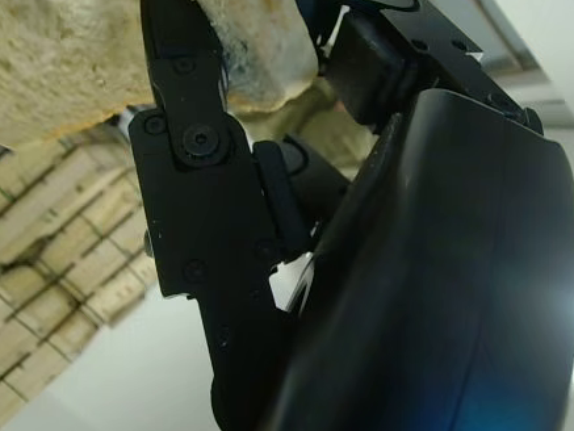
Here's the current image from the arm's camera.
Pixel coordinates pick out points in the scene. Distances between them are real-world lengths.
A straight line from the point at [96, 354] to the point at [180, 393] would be 0.8 m long.
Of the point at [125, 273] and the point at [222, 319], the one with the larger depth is the point at [125, 273].
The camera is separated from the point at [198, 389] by 3.7 m.
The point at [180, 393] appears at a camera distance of 3.6 m.
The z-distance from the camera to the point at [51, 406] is 3.3 m.
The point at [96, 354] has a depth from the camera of 3.4 m.
